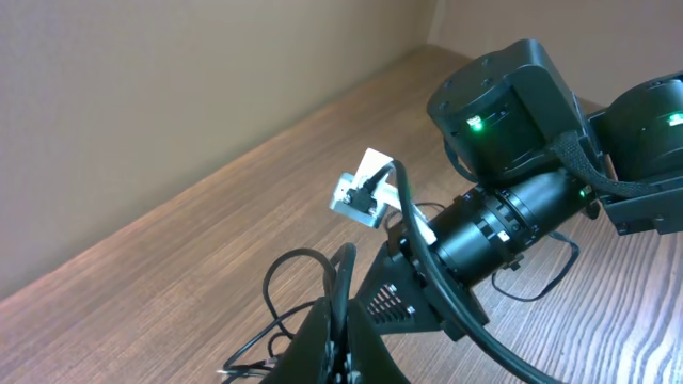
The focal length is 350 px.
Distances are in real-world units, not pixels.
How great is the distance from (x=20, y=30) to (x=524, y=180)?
0.46 m

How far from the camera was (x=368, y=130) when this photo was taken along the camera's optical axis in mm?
685

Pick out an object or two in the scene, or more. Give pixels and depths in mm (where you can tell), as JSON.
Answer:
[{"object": "cable", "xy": [266, 282]}, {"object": "beige wall", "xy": [160, 86], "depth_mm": 458}]

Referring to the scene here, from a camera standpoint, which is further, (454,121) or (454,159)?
(454,159)

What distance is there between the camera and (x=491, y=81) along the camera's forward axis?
0.19m

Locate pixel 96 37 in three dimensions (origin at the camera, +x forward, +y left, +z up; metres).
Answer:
(0.375, 0.269, 0.170)

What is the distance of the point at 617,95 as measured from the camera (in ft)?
2.48

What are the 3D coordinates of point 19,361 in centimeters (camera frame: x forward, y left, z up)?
(38.0, 35.7, -18.6)

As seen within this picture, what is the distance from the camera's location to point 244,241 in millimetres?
497

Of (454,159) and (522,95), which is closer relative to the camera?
(522,95)

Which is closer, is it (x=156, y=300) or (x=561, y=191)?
(x=561, y=191)

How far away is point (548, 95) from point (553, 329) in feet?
1.18

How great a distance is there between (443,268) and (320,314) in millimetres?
167

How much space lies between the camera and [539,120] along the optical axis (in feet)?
0.64

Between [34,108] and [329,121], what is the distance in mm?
454

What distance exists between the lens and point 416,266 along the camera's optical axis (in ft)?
0.75

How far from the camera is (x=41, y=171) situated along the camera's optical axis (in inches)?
15.73

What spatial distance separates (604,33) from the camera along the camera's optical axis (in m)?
0.71
